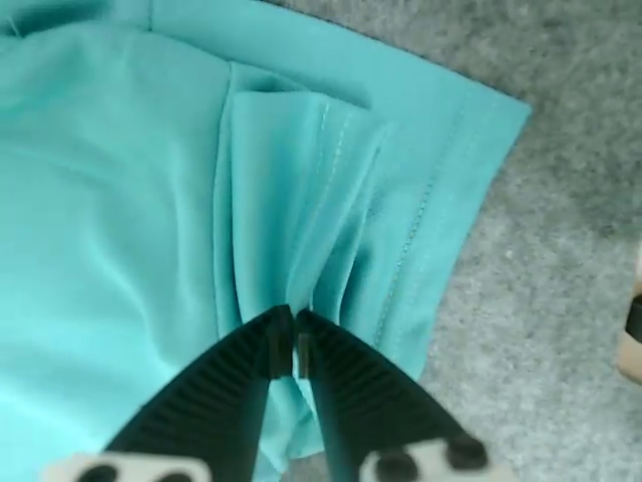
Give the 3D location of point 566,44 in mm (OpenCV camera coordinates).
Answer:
(66, -53, 122)

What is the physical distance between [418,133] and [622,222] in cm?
7.5

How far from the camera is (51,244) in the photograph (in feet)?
0.46

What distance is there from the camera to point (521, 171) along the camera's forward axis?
0.448 ft

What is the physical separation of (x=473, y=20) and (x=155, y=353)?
5.51 inches

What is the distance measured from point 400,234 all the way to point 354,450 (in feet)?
0.22

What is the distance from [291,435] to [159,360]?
51 millimetres

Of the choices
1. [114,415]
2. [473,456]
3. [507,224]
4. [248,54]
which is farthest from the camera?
[114,415]

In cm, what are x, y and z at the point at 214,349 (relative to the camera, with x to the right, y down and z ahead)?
(-2.6, 2.6, 11.0)

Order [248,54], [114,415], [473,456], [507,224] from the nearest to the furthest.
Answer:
[473,456], [248,54], [507,224], [114,415]

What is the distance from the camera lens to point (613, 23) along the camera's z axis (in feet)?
0.39

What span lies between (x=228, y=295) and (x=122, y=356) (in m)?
0.05

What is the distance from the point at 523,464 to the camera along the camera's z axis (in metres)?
0.18

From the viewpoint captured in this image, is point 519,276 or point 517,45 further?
point 519,276

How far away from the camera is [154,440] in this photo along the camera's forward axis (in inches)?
3.22

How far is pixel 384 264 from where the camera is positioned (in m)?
0.14

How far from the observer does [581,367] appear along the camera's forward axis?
164 millimetres

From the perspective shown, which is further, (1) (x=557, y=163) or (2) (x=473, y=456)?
(1) (x=557, y=163)

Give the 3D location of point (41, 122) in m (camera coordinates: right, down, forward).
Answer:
(-0.077, -0.033, 0.125)

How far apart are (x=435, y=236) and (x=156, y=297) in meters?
0.09

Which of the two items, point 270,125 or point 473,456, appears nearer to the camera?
point 473,456

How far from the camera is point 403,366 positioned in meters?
0.16

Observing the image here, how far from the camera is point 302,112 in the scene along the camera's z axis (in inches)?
4.69
